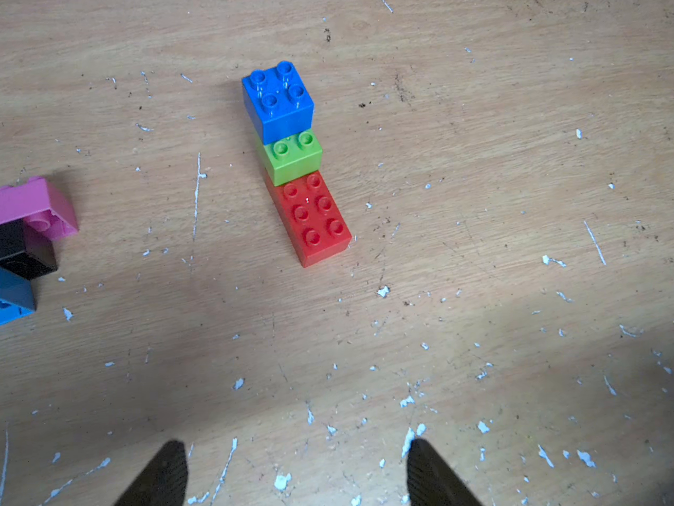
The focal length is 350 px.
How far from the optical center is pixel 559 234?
0.901ft

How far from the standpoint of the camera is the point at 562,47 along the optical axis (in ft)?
1.11

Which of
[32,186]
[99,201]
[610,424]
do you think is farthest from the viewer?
[610,424]

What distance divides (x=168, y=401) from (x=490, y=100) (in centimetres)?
30.8

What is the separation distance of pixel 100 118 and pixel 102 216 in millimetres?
71

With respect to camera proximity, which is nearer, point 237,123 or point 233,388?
point 233,388

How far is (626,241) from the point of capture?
28.5cm

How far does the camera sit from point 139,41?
253 millimetres

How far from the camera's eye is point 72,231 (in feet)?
0.65

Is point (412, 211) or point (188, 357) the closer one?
point (188, 357)

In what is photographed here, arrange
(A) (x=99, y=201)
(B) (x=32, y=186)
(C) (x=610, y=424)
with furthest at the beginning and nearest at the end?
(C) (x=610, y=424)
(A) (x=99, y=201)
(B) (x=32, y=186)

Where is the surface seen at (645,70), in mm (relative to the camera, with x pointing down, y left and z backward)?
(-149, -262, -350)

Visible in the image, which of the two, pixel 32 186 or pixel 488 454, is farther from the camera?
pixel 488 454

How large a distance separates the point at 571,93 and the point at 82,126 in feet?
1.25

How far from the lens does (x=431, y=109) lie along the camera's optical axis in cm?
28.8

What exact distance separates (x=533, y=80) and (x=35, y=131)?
1.248 feet

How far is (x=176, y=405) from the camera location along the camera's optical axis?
0.608 feet

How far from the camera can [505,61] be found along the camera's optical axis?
320mm

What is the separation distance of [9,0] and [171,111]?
160 millimetres

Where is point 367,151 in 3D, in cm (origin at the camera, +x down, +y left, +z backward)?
(-6.9, -2.0, -26.3)

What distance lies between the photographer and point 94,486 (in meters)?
0.17

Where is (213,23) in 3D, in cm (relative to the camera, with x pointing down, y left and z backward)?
(-17.1, 10.0, -27.3)

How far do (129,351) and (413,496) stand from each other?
16.7 centimetres
